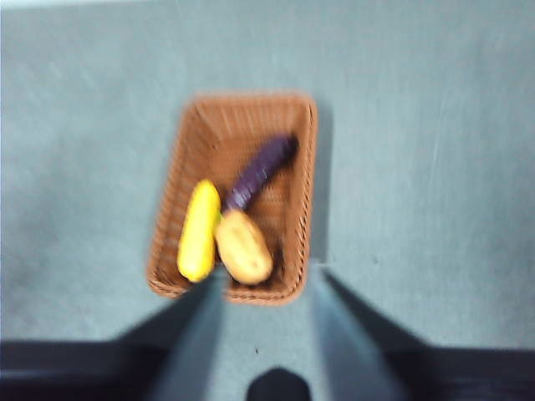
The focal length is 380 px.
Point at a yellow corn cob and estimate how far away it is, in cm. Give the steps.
Position in the image: (196, 256)
Edge pixels: (182, 229), (213, 232)
Size in pixels = sqrt((213 - 182)^2 + (232 - 229)^2) = 31 px
Actual size ≈ 4.1 cm
Distance = focal length * actual size / size in pixels = 380 * 4.1 / 31 = 50.3 cm
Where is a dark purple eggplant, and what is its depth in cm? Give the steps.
Position in the image: (281, 146)
Edge pixels: (225, 210), (290, 136)
Size in pixels = sqrt((290 - 225)^2 + (210 - 136)^2) = 98 px
Actual size ≈ 13.7 cm
Distance = focal length * actual size / size in pixels = 380 * 13.7 / 98 = 53.1 cm
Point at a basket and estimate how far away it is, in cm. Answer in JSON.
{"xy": [223, 129], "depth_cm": 57.3}
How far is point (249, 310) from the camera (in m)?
0.481
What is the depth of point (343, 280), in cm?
48.0
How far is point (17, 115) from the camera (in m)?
0.669
